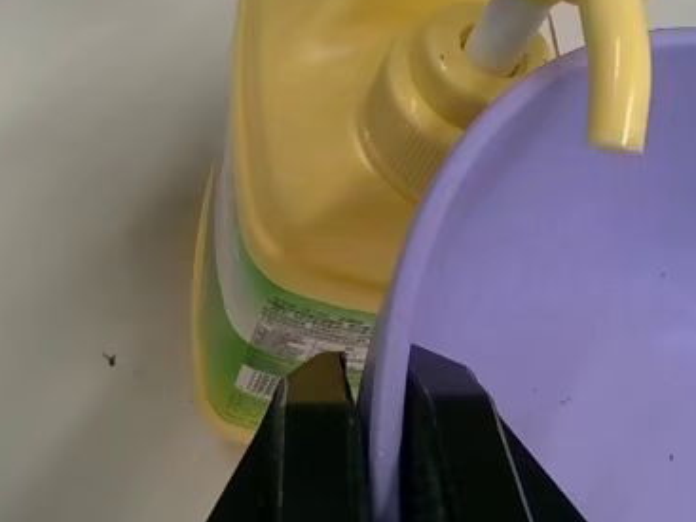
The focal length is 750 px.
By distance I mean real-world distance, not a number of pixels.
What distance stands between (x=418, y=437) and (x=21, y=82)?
0.26 metres

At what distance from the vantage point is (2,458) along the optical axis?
0.708ft

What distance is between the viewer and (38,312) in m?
0.24

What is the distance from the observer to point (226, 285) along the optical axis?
16.2 centimetres

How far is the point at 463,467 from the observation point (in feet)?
0.22

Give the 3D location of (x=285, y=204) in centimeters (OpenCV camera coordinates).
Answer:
(-1.1, -0.9, 12.7)

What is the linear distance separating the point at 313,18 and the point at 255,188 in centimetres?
3.2

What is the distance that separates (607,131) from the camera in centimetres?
7.7

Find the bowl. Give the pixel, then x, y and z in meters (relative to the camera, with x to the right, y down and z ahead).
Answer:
(689,348), at (0.061, 0.016, 0.134)

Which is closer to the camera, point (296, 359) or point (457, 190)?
point (457, 190)

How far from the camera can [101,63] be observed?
0.967 feet

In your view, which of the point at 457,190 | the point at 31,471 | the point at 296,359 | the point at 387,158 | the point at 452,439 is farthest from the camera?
the point at 31,471

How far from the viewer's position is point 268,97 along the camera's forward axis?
13.2 centimetres

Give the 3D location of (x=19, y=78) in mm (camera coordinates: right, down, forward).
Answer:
(-124, -69, 284)

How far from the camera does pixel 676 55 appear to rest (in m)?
0.11

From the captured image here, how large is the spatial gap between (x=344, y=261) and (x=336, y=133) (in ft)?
0.07

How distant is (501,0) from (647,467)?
0.261 ft

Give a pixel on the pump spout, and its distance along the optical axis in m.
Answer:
(609, 63), 0.080 m
